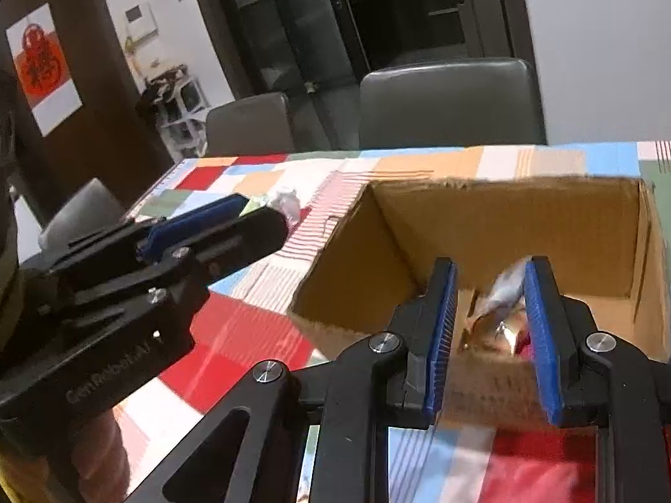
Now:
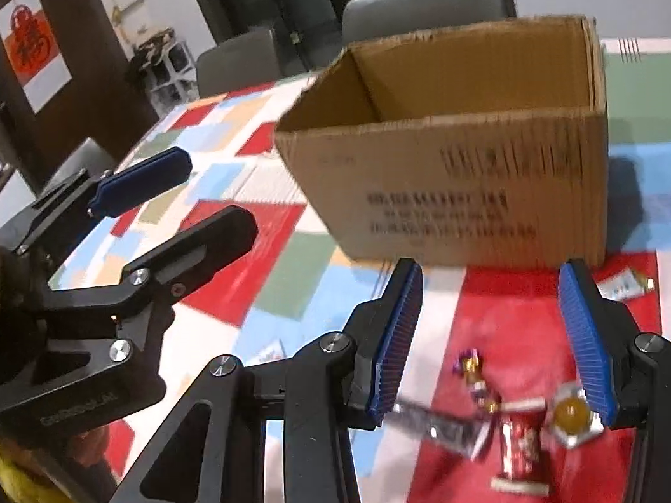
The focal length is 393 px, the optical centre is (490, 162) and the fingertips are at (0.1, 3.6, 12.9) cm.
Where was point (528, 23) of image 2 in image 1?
[577, 180]
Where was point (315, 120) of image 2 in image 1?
[337, 294]
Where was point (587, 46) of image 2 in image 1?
[641, 213]
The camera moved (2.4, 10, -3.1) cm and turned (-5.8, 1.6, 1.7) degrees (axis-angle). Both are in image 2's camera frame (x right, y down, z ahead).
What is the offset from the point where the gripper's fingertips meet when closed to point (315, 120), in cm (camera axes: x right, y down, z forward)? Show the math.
Match in image 1: (337, 294)
Lens distortion: too large to triangulate
Estimated depth ≈ 30.8 cm
Right of the camera ≈ -14.8 cm
Down from the camera ≈ -3.6 cm
From the fingertips = (right, down, depth) - fingertips = (-14.8, -3.6, 30.8) - (0.1, 3.6, 12.9) = (-14.9, -7.2, 17.9) cm
Between the fingers? no
